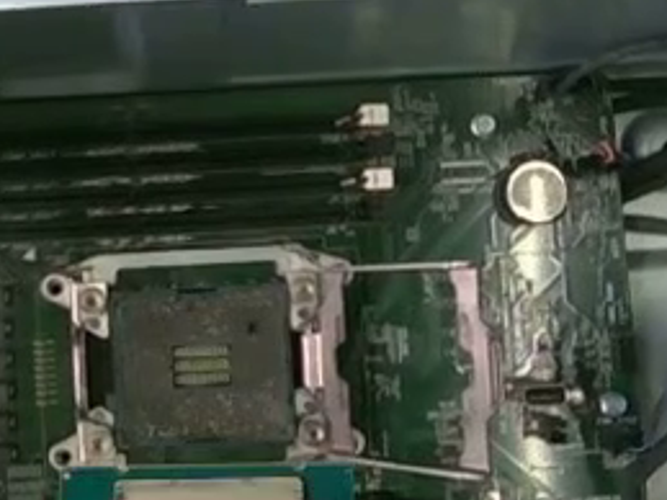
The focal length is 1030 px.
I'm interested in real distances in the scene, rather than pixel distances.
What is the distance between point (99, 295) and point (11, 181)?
48 mm

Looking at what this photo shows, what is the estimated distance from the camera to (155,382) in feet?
1.089

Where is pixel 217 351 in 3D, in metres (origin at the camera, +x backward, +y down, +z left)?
(-0.336, 0.033, 0.038)

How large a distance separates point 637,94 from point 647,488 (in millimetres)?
135

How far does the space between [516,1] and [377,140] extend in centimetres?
10.8

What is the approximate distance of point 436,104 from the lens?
0.353 m

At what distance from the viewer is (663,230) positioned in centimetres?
37.8

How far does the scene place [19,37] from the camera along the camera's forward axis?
260 millimetres

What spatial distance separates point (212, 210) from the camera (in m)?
0.339

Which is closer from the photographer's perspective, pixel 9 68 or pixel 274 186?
pixel 9 68

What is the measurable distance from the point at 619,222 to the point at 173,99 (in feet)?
0.506

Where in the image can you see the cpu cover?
(410,362)

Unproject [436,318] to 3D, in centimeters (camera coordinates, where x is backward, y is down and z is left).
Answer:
(-35.1, 2.2, -3.3)

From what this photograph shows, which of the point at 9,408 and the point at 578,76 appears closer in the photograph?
the point at 9,408

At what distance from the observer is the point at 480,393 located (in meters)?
0.353

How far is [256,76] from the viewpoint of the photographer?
332 millimetres

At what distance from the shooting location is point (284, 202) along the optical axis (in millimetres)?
342

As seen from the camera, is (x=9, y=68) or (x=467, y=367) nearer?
(x=9, y=68)
